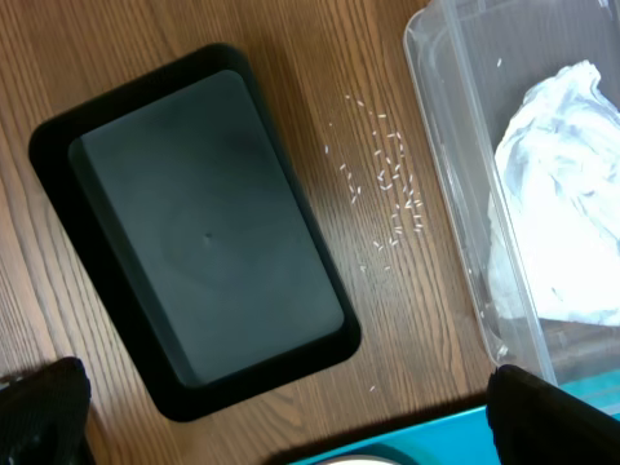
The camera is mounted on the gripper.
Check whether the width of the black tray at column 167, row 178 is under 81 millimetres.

No

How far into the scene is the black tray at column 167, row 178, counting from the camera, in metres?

0.364 metres

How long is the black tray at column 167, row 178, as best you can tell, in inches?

11.3 inches

